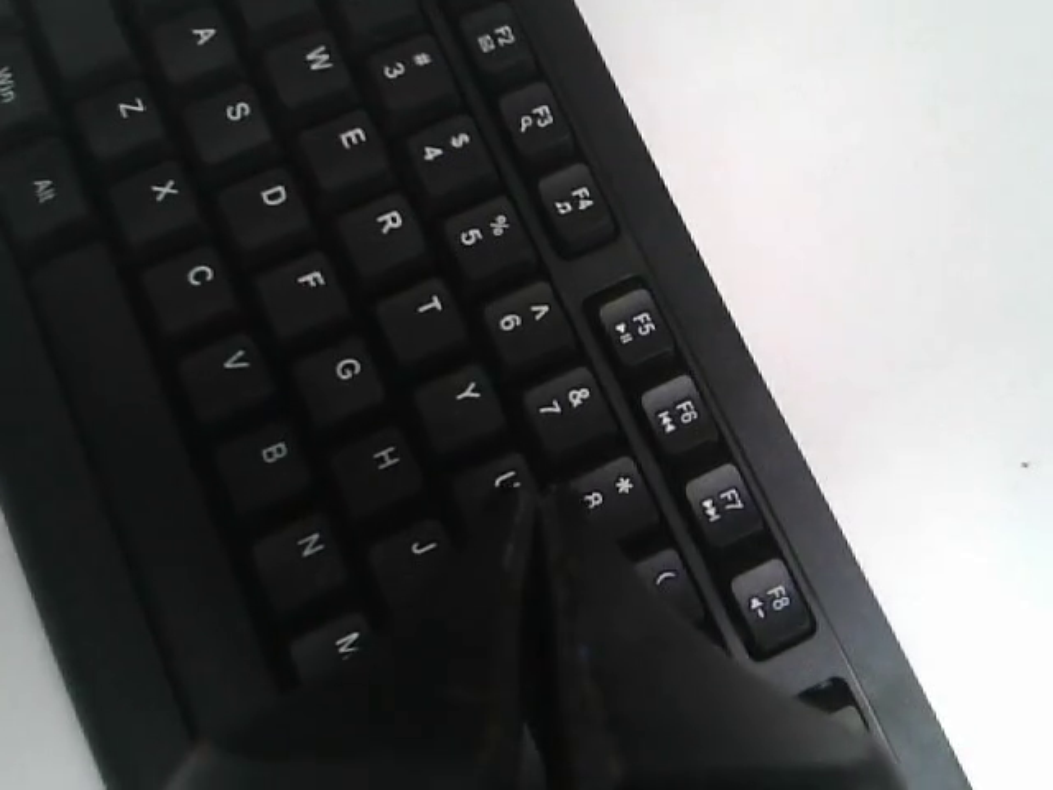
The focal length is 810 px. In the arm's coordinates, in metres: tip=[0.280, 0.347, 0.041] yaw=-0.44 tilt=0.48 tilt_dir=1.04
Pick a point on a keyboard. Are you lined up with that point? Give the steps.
Keyboard: pixel (352, 270)
Spot straight below the gripper: (519, 560)
Offset right in the image ≈ -0.034 m
Offset up in the image ≈ 0.057 m
Image right, in the arm's axes = (cos(yaw), sin(yaw)) = (cos(-0.44), sin(-0.44)) = (0.905, -0.426)
Image up, in the arm's axes = (-sin(yaw), cos(yaw)) = (0.426, 0.905)
Move = offset right × image right + offset up × image up = -0.034 × (0.905, -0.426) + 0.057 × (0.426, 0.905) = (-0.006, 0.066) m
Target = tip + move = (0.280, 0.347) + (-0.006, 0.066) = (0.274, 0.413) m
Length of the move = √((-0.006)² + 0.066²) = 0.066 m
Lined up (within 0.02 m)? 0.066 ≥ 0.02, so no
